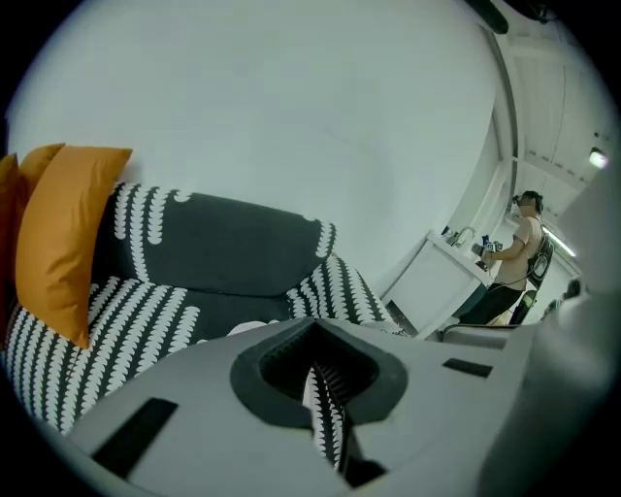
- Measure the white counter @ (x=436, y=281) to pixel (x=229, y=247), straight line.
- About 1.181 m
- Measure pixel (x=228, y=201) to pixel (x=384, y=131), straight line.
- About 0.572 m
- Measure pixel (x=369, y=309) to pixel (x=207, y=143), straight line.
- About 0.620 m
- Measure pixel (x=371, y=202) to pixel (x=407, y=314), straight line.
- About 0.920 m
